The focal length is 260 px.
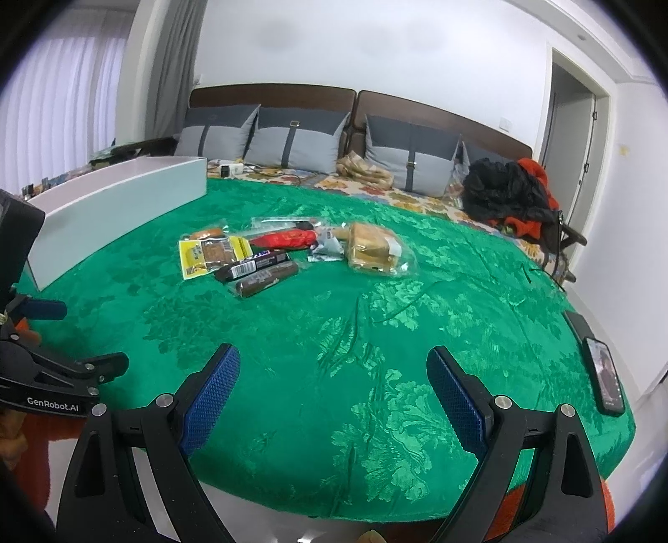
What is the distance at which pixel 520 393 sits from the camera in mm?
200

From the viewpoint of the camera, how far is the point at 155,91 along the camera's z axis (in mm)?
1202

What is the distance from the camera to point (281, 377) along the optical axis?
19.3cm

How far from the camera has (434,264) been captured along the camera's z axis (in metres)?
0.409

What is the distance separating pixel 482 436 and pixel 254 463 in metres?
0.146

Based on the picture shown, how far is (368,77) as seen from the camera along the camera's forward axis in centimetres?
128.6

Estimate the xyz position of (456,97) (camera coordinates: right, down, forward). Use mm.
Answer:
(848, -1195, 1248)

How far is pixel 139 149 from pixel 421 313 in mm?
1926

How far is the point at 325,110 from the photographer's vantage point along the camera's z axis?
4.417 feet

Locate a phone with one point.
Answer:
(606, 380)

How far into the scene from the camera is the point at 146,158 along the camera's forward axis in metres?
0.542

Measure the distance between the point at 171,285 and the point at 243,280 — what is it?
0.089 metres

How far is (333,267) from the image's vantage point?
346 millimetres

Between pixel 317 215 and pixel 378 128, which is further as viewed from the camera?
pixel 378 128

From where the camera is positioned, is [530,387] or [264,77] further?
[264,77]

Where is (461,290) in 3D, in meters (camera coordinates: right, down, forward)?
(0.198, 0.019, 0.350)

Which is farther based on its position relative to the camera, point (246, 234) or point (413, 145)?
point (413, 145)

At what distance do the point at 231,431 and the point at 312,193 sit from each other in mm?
617
